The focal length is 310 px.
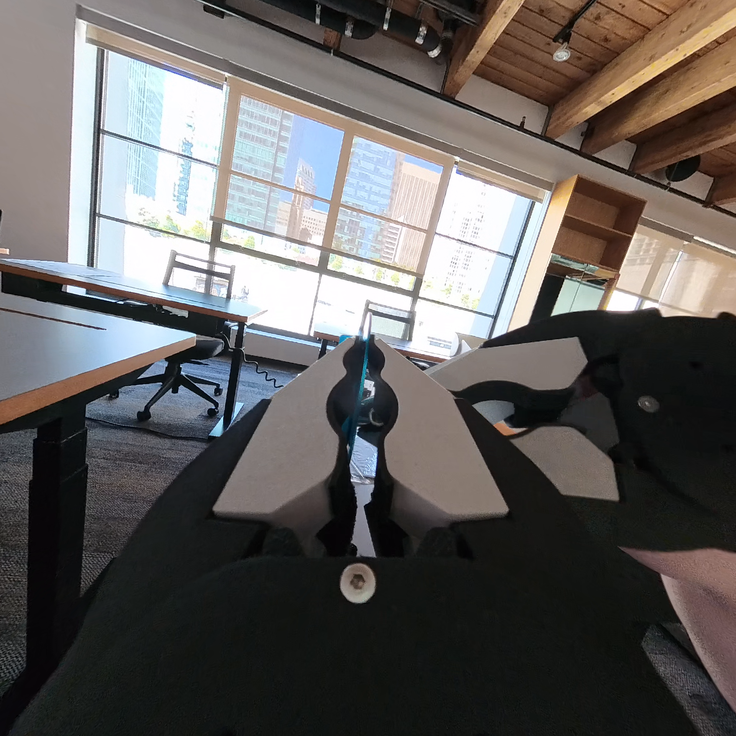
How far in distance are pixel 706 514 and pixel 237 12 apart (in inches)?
152.30

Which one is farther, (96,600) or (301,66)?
(301,66)

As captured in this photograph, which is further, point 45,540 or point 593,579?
point 45,540

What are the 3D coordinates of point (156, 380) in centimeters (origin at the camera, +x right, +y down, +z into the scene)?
(-137.7, 8.1, 201.4)

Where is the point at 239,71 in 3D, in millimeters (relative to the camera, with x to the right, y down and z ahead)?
(-1207, -2792, 2908)

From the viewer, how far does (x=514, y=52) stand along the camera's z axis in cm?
282.6

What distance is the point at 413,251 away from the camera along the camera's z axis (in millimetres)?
3849

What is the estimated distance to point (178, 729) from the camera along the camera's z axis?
37mm

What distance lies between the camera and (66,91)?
2728 millimetres

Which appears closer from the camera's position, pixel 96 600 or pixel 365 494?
pixel 96 600

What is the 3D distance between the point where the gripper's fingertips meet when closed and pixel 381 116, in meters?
3.953

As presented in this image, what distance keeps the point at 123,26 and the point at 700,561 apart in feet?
15.134

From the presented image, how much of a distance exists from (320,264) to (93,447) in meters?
2.872

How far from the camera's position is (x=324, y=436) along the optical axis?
8.2 cm

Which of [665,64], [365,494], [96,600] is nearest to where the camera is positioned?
[96,600]

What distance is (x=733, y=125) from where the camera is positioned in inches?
108.64

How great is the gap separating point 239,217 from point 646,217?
494.1 cm

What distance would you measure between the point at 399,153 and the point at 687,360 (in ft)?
13.820

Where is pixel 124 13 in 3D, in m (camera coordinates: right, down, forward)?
(-2.114, -3.072, 2.680)

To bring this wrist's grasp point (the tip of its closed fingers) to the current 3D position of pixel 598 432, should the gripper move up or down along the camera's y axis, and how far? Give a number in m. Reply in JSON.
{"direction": "down", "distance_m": 0.041}

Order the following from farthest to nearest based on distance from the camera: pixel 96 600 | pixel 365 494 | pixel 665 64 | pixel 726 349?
1. pixel 665 64
2. pixel 365 494
3. pixel 726 349
4. pixel 96 600

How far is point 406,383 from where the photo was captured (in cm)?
10.2

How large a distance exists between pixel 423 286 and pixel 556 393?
4064 millimetres

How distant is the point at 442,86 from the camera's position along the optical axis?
3.180 meters

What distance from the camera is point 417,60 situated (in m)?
3.066

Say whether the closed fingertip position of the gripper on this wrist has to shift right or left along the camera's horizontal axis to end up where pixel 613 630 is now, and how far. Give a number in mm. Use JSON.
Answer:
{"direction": "right", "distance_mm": 39}

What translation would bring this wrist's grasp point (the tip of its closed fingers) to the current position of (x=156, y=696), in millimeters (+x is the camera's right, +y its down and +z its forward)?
(-27, 57, -113)
